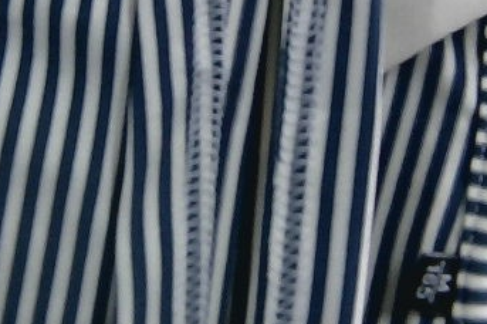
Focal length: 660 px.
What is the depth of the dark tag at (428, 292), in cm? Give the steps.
Physical size ~ 1.4 cm
Endpoints: (426, 314), (432, 255)
Size in pixels = sqrt((432 - 426)**2 + (314 - 255)**2) = 59 px
Depth = focal length * physical size / size in pixels = 660 * 1.4 / 59 = 15.7 cm
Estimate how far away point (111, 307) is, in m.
0.143
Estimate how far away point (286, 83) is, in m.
0.145
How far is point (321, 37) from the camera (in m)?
0.146
